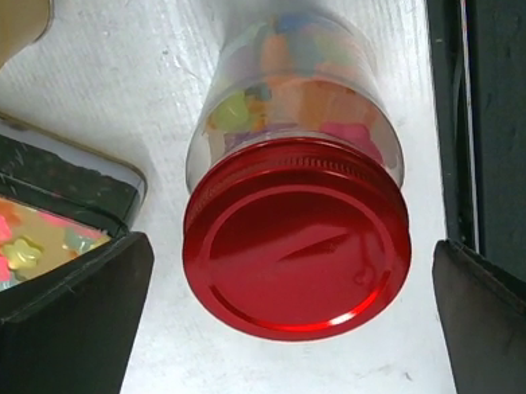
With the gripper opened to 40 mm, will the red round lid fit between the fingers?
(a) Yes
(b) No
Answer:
b
